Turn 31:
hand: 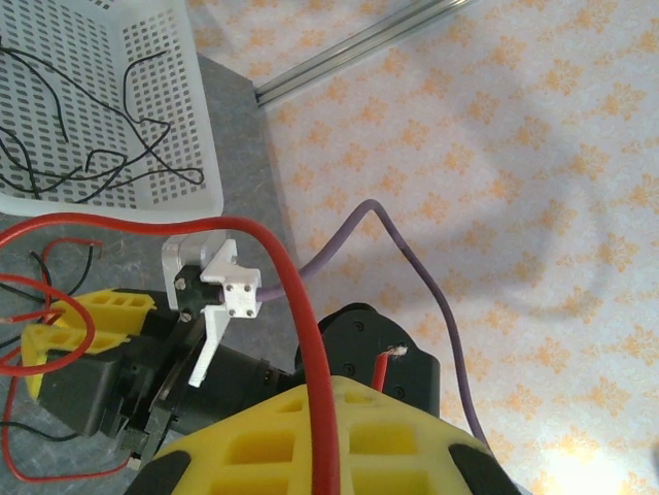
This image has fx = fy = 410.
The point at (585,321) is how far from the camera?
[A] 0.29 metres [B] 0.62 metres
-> B
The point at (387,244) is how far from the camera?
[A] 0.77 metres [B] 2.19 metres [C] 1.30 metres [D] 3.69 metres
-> A
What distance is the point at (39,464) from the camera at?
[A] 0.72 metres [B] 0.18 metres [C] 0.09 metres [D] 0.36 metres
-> D
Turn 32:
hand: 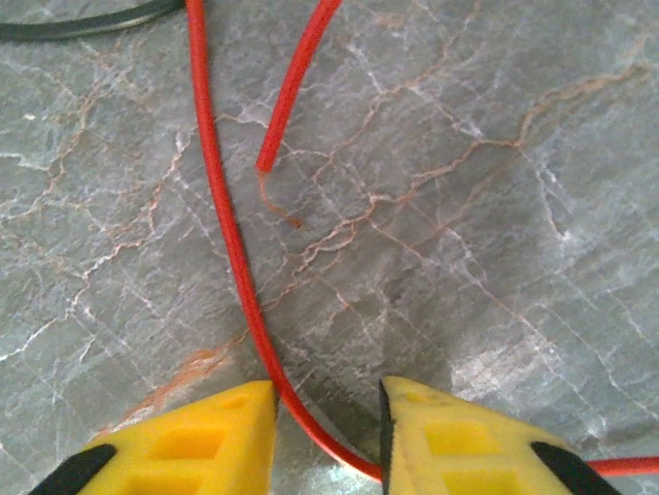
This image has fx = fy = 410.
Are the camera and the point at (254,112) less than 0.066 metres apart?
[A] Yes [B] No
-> B
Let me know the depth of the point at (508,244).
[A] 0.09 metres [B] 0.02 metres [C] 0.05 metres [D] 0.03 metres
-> A
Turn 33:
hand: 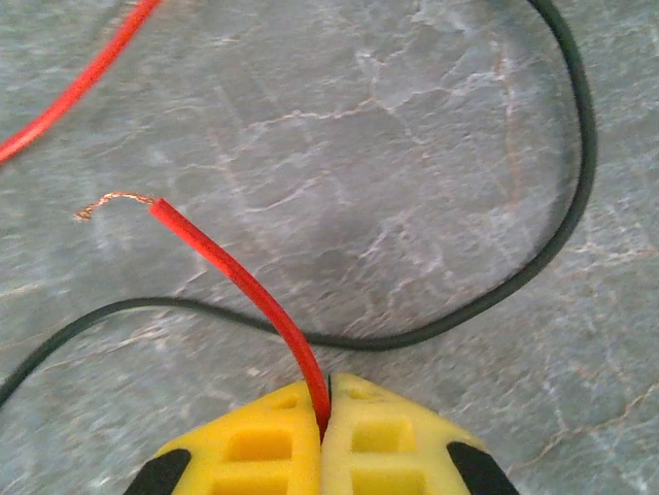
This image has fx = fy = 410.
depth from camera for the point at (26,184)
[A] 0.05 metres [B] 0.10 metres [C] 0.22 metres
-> B
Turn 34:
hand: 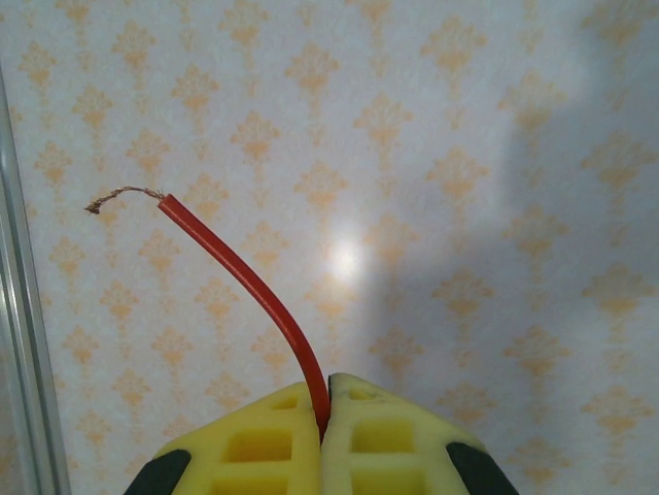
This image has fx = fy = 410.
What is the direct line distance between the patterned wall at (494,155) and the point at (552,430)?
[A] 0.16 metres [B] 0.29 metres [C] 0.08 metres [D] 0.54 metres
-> B
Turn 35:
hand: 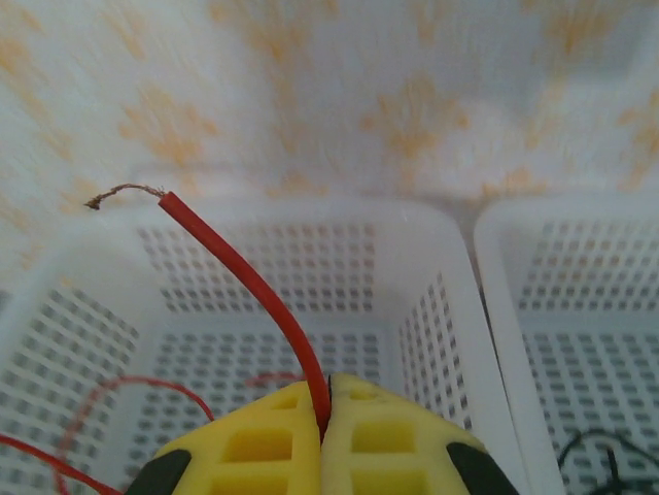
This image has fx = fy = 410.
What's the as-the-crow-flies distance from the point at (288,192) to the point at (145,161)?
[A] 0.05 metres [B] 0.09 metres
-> B
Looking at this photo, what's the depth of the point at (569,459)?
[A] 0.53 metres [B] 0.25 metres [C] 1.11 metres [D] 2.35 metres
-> B
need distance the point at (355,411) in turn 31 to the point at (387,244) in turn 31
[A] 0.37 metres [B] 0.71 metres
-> B
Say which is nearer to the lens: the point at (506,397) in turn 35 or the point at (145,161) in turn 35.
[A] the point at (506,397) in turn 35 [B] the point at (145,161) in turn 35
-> A
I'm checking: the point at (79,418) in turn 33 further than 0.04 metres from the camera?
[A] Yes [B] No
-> A
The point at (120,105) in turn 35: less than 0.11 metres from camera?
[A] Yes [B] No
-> B
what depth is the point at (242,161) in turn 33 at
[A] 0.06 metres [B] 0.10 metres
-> B
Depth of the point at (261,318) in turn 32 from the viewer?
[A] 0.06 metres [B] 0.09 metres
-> B
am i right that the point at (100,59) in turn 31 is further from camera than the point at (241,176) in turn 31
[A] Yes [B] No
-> B
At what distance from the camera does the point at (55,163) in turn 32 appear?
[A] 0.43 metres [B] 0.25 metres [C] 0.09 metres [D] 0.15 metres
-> C
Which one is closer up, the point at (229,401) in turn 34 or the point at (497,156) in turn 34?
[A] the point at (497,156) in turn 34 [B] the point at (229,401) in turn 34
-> A
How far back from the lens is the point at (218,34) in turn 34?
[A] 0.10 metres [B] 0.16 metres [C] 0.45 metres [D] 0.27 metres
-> C
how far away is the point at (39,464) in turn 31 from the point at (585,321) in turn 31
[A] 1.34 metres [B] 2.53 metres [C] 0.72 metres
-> C
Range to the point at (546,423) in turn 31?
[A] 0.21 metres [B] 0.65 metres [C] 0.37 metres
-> B
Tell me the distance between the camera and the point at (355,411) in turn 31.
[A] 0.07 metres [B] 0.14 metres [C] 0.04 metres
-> A
